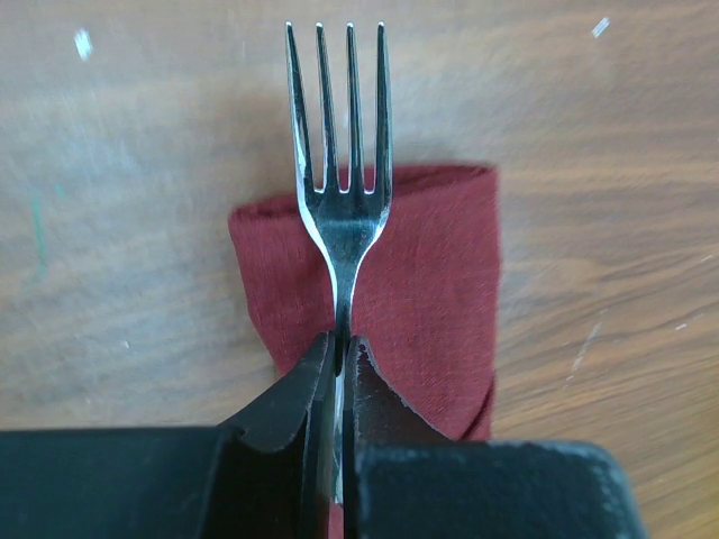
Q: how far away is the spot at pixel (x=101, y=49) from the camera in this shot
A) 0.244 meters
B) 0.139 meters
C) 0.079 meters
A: B
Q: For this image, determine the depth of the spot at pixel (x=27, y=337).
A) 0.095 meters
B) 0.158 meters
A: B
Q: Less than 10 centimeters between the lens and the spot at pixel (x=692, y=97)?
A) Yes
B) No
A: B
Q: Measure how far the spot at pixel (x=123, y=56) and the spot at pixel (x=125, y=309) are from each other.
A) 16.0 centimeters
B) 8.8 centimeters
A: B
